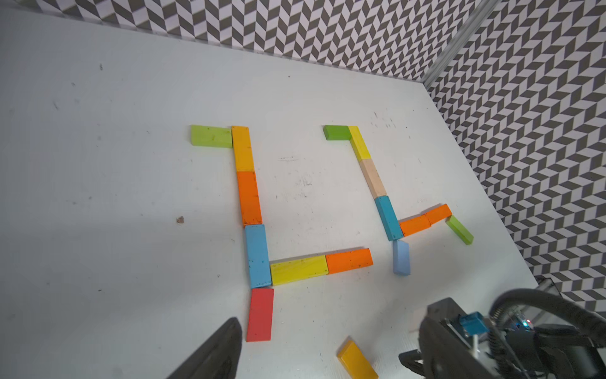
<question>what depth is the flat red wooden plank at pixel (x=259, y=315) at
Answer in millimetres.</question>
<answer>approx. 284 mm</answer>
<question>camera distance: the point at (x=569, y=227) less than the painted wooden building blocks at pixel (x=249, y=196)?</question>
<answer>nope</answer>
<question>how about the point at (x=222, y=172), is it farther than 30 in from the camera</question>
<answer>nope</answer>
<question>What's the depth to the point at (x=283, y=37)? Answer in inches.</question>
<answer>approx. 20.5 in</answer>
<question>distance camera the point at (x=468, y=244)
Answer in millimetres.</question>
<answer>approx. 515 mm</answer>
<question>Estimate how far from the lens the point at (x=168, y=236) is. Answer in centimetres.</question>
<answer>approx. 28.9 cm</answer>
